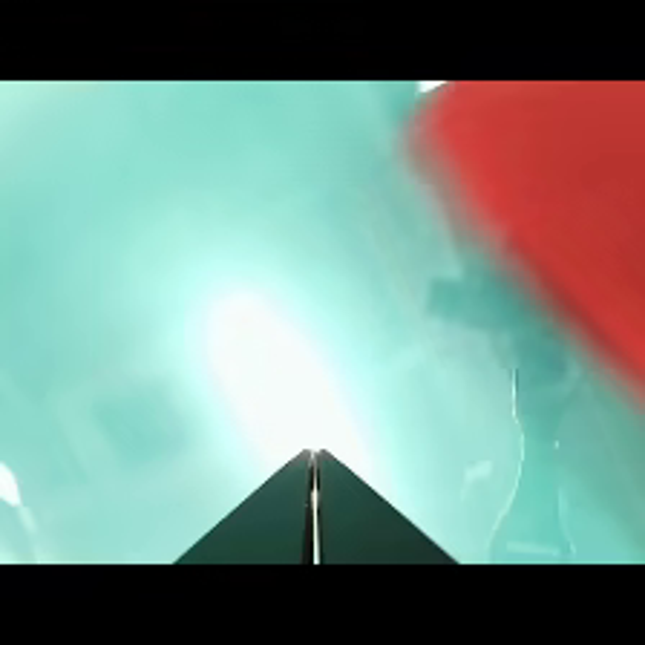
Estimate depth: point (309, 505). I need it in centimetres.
13.9 cm
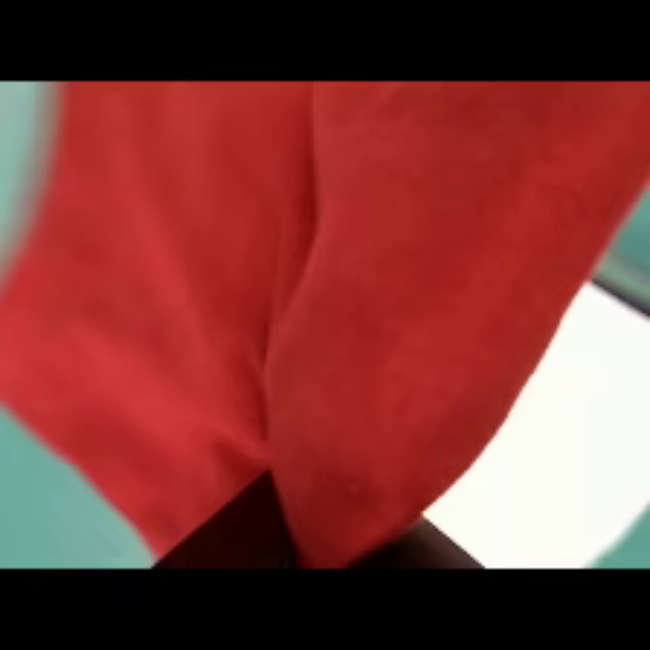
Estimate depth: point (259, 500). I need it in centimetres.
13.5 cm
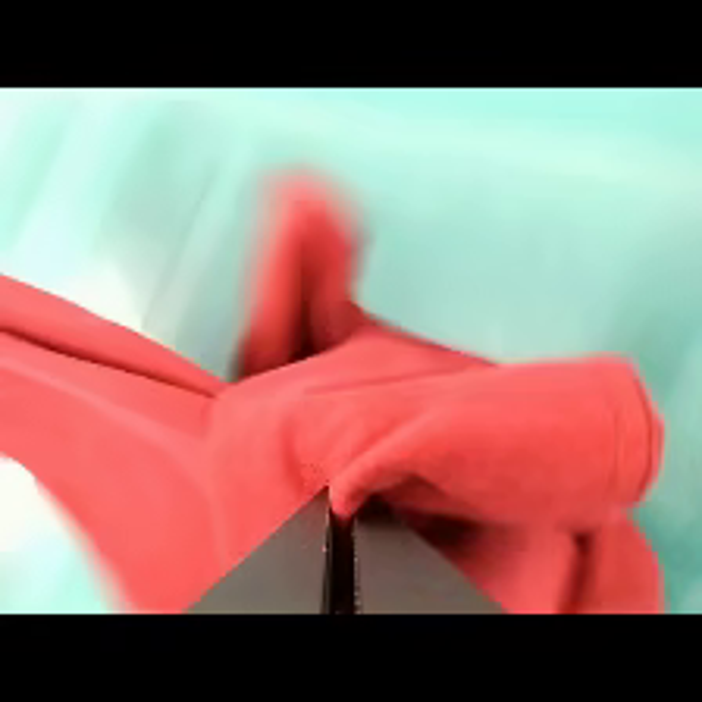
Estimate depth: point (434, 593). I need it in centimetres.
11.0 cm
